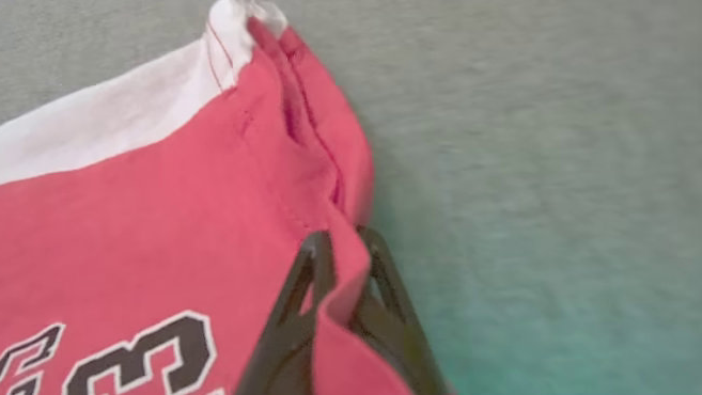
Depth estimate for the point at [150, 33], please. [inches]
about 7.0in

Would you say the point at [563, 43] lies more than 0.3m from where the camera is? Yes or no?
no

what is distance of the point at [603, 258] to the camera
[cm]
about 11.1cm

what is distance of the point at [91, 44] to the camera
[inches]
about 7.2in

